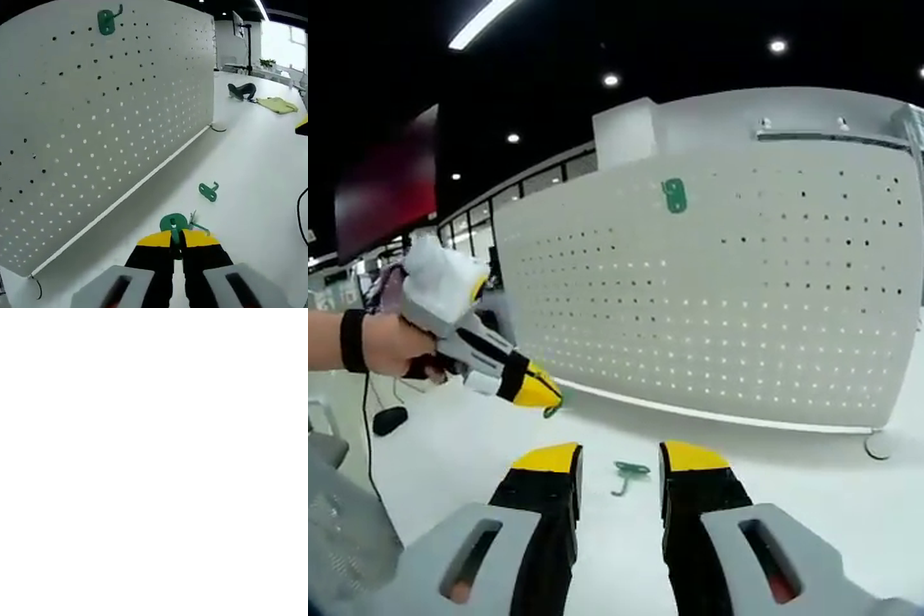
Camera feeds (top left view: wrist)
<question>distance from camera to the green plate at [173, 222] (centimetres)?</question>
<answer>11.8 centimetres</answer>
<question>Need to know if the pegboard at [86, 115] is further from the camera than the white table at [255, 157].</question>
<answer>no</answer>
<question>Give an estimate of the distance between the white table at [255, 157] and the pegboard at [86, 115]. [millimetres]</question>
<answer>385 millimetres</answer>
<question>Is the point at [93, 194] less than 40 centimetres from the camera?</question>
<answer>yes</answer>
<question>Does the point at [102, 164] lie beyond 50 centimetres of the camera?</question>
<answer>no</answer>
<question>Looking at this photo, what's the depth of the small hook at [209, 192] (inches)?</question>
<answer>10.1 inches</answer>
